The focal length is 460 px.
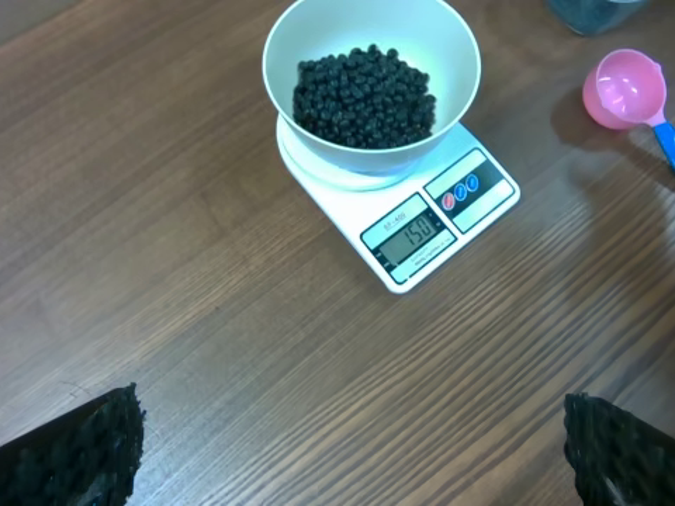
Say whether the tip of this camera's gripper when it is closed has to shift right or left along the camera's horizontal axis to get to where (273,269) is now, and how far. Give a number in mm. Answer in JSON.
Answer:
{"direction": "left", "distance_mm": 60}

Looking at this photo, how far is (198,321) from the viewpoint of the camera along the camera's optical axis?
39.2 cm

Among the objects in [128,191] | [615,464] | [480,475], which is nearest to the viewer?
[615,464]

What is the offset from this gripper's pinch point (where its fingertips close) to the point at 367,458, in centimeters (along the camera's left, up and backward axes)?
(-1.9, -12.6, -25.7)

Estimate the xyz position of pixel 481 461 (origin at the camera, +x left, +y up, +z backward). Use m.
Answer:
(-0.112, -0.163, -0.347)

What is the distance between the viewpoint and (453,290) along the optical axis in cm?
39.1

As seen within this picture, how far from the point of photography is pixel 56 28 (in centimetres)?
50.3

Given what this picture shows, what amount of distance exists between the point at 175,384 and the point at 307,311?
12.1 centimetres

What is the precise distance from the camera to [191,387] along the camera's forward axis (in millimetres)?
376

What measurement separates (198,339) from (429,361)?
0.632 ft

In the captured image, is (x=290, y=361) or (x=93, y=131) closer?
(x=290, y=361)

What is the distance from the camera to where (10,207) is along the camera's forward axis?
0.44 metres

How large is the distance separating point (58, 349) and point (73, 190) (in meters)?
0.15

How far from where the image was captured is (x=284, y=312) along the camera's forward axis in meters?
0.39

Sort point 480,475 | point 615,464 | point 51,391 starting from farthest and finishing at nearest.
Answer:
point 51,391, point 480,475, point 615,464

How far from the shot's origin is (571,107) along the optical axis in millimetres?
445

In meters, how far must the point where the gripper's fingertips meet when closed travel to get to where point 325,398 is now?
0.28

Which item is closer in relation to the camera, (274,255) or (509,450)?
(509,450)

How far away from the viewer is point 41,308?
40.3 cm

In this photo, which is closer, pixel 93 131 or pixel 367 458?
pixel 367 458

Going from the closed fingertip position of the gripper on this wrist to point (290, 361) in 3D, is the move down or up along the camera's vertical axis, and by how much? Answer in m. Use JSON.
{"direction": "down", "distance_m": 0.056}

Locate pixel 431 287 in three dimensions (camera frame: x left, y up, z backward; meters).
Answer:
(-0.081, -0.030, -0.392)

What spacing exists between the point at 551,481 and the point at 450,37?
1.192 feet

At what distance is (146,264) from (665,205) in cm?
47.9

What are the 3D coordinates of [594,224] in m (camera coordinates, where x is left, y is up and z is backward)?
(-0.236, 0.027, -0.405)

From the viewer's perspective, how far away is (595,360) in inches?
14.45

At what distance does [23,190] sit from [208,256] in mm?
193
